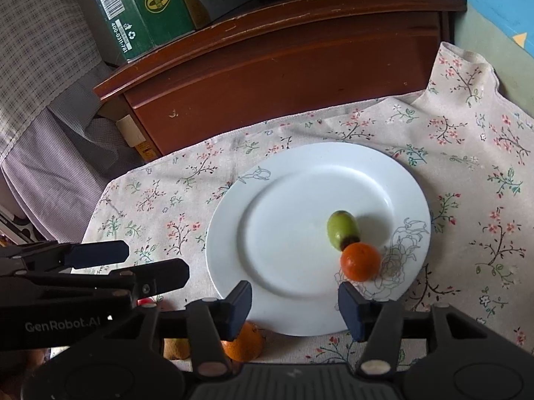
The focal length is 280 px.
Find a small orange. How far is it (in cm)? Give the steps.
Position in the image: (360, 258)
Endpoints: (340, 257), (380, 267)
Span in the image = √((380 - 340)² + (267 - 257)²) = 41 px
Actual span ≈ 3.0 cm
Depth = focal length × actual span / span in the image = 280 × 3.0 / 41 = 20.5 cm
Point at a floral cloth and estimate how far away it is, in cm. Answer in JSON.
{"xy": [511, 199], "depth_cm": 20.8}
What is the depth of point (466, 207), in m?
0.222
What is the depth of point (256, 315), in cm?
20.3
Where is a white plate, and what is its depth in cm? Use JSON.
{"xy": [267, 238], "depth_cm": 25.4}
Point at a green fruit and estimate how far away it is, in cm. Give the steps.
Position in the image: (341, 228)
Endpoints: (328, 236), (356, 222)
Span in the image = √((356 - 328)² + (236 - 222)²) = 31 px
Actual span ≈ 2.5 cm
Depth = focal length × actual span / span in the image = 280 × 2.5 / 31 = 22.6 cm
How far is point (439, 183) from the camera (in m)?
0.244
